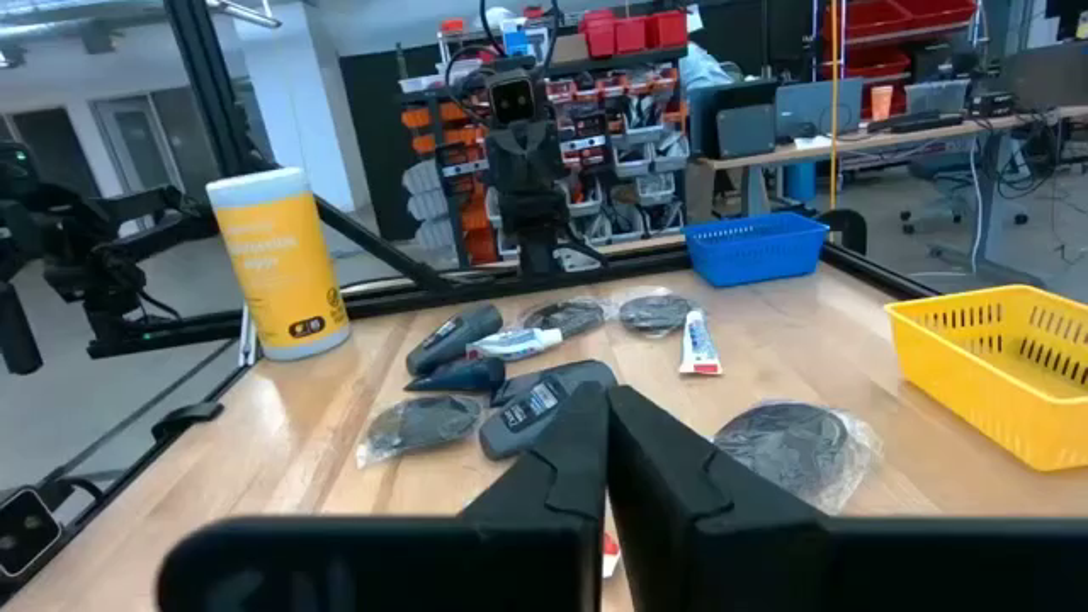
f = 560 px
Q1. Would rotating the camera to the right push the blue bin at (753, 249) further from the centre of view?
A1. no

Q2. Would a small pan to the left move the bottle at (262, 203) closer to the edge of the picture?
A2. no

